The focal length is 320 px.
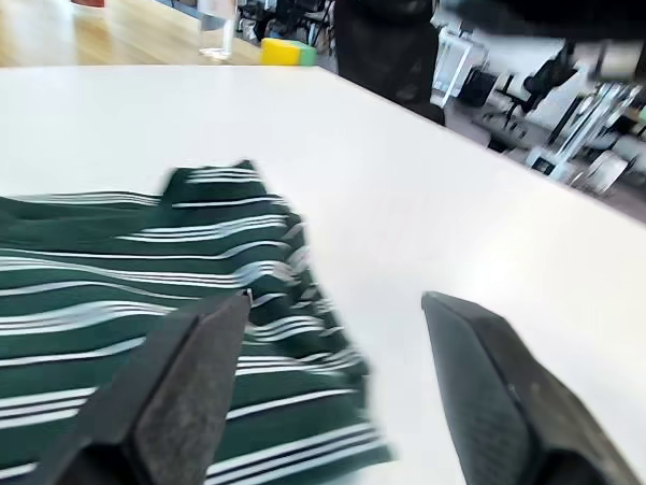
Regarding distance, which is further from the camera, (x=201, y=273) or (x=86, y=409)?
(x=201, y=273)

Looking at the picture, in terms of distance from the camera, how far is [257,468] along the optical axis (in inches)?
4.65

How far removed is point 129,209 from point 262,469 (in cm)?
18.1

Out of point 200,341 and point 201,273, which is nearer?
point 200,341

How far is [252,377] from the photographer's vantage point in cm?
14.1

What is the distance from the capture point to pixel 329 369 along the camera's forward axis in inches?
6.44

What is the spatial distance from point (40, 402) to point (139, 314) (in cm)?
4.8

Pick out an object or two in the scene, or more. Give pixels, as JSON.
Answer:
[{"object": "striped cloth", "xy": [103, 288]}]

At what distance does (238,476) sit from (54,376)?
8.7 cm

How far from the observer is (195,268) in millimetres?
195

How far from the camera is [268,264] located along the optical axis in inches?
7.87

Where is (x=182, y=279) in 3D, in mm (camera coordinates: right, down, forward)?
(-81, 21, 186)

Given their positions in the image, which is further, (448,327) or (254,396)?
(254,396)

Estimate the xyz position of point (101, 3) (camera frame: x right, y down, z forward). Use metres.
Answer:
(-0.420, -0.451, 0.646)

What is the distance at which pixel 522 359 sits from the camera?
0.06 m

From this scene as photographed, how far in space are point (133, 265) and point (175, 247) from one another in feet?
0.09

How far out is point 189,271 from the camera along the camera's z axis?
0.631 ft

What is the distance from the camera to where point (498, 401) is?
5.9cm
